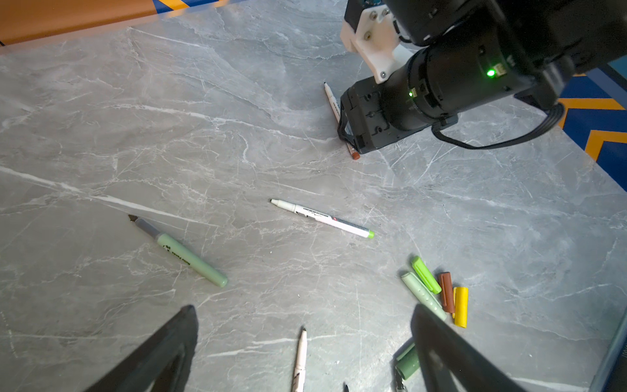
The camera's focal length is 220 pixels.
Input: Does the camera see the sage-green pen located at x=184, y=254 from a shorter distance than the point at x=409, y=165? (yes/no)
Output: Yes.
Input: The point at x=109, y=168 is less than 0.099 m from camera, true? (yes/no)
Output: No.
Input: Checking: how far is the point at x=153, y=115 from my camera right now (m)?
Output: 0.279
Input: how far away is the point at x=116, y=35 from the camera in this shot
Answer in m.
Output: 0.313
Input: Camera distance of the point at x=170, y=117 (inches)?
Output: 11.1
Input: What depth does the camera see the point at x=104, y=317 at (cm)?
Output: 20.0
